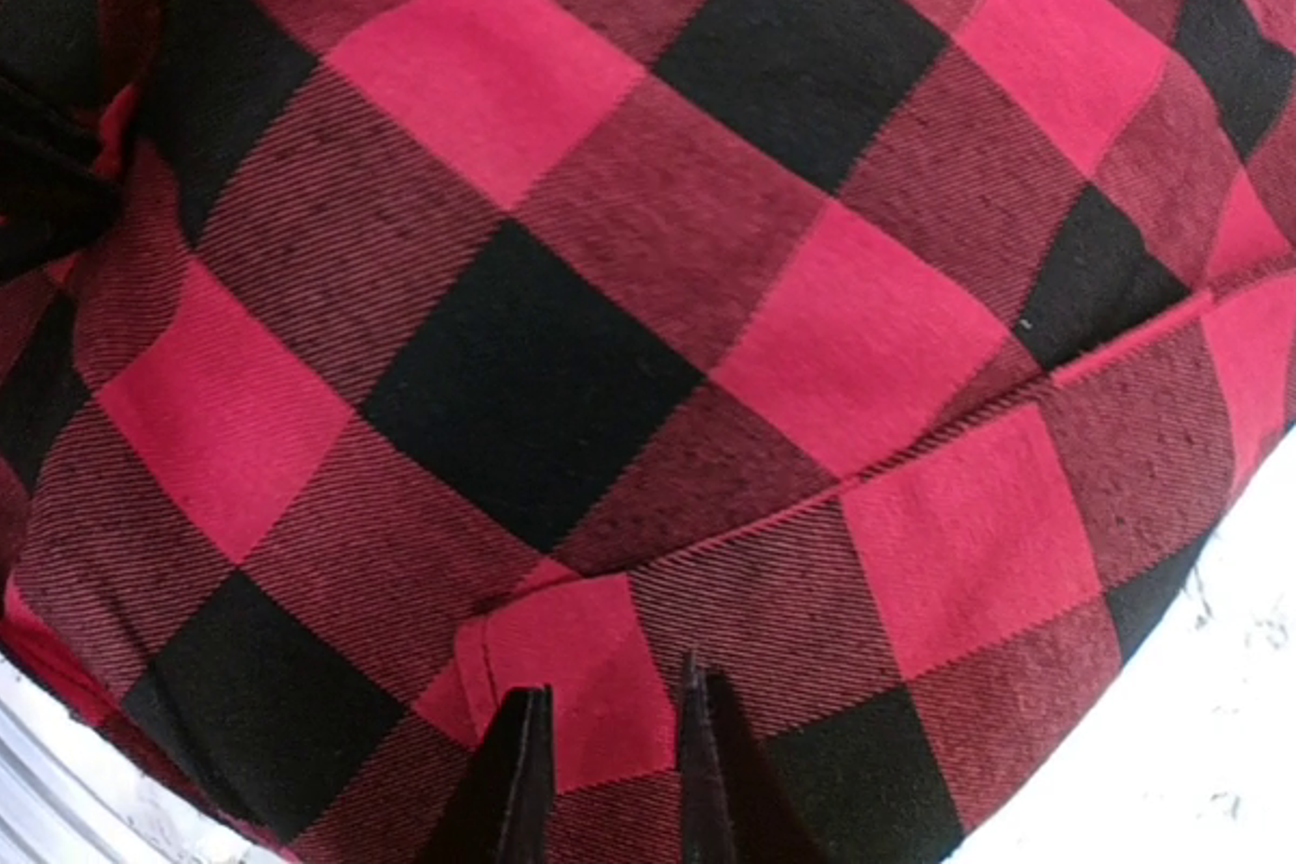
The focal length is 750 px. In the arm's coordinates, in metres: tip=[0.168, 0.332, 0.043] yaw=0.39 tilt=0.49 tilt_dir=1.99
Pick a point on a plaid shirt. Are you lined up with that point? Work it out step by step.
Plaid shirt: at (731, 247)
Going straight down, the gripper lands at: (596, 654)
Offset right in the picture ≈ 0.023 m
Offset up in the picture ≈ 0.068 m
Picture right, in the arm's axes = (cos(yaw), sin(yaw)) = (cos(0.39), sin(0.39)) = (0.925, 0.380)
Picture up, in the arm's axes = (-sin(yaw), cos(yaw)) = (-0.380, 0.925)
Move = offset right × picture right + offset up × picture up = 0.023 × (0.925, 0.380) + 0.068 × (-0.380, 0.925) = (-0.005, 0.072) m
New position = tip + move = (0.168, 0.332) + (-0.005, 0.072) = (0.163, 0.404) m
Distance to move = √((-0.005)² + 0.072²) = 0.072 m
Lined up (within 0.02 m)? 0.072 ≥ 0.02, so no
